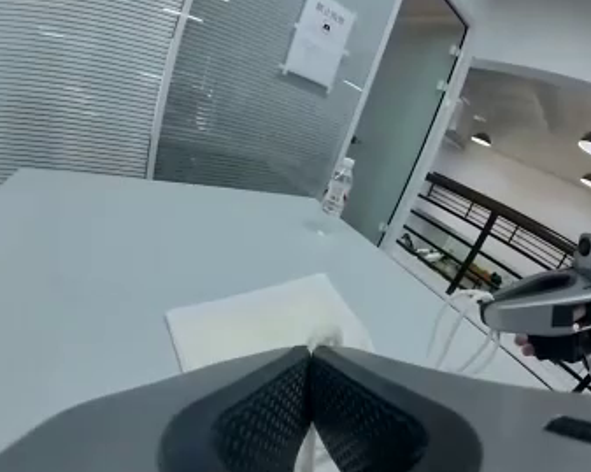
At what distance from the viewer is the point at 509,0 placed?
138.9 cm

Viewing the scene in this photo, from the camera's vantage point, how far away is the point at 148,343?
0.980 feet

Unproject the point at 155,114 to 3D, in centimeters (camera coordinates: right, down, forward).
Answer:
(-64.9, -54.2, 106.5)

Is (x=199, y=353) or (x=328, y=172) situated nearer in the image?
(x=199, y=353)

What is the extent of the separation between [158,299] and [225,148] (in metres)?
1.111

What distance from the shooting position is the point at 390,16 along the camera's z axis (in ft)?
4.208

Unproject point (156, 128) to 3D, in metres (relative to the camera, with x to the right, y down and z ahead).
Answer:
(-0.648, -0.485, 1.097)

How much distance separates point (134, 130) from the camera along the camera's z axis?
1.055m

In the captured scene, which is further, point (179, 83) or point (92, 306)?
point (179, 83)

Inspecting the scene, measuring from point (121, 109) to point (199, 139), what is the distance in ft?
1.267

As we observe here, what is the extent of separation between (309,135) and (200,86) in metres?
0.678

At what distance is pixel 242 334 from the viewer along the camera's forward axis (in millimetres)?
358

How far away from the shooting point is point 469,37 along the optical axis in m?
1.660

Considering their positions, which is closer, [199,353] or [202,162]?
[199,353]

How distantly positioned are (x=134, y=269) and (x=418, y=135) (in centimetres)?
235.7

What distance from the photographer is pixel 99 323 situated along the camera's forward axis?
0.291 meters

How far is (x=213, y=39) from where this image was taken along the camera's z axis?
0.996m

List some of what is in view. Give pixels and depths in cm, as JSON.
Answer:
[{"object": "bag", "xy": [262, 321], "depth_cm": 38.9}]
